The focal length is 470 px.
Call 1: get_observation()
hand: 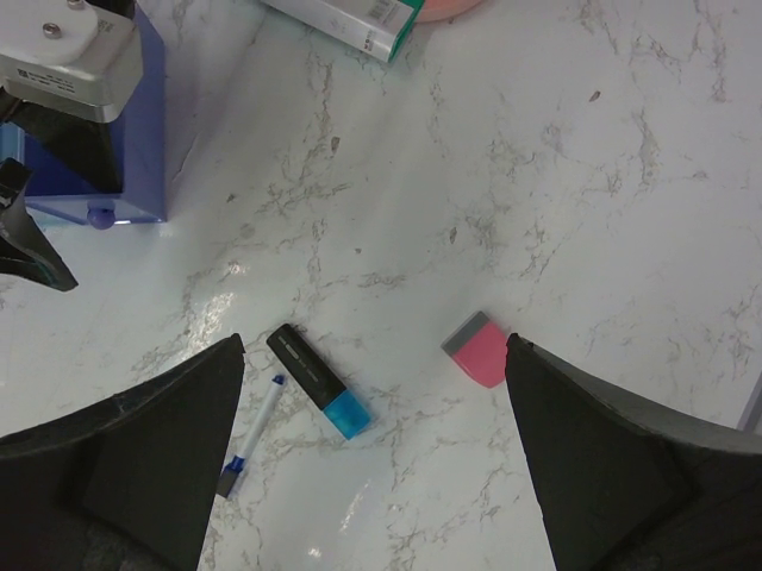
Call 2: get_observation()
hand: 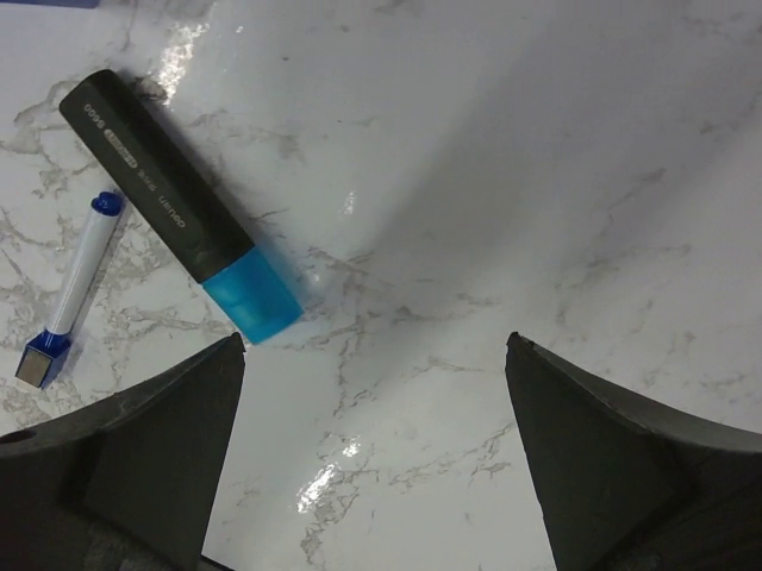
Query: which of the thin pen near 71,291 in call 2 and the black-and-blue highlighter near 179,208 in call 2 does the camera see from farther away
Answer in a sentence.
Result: Depth comparison of the thin pen near 71,291 in call 2 and the black-and-blue highlighter near 179,208 in call 2: the farther is the thin pen.
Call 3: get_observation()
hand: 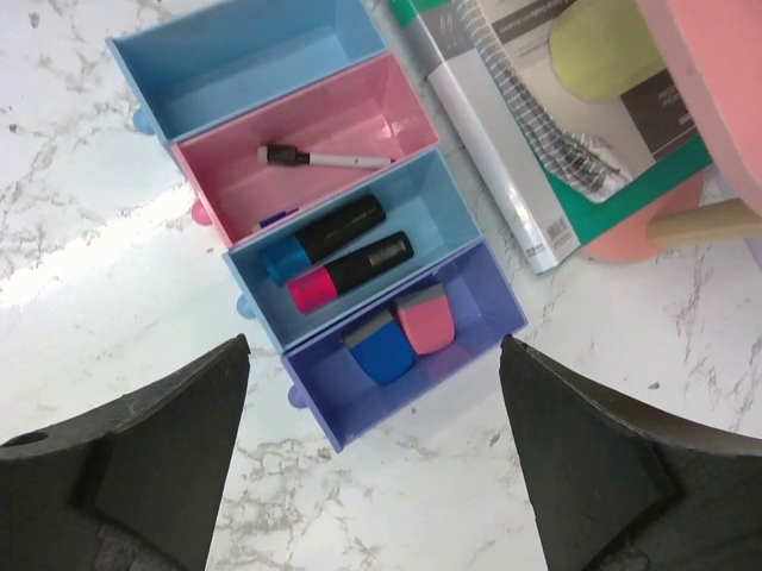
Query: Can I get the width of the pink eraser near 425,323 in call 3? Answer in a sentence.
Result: Side to side, the width of the pink eraser near 425,323 in call 3 is about 4.3 centimeters.
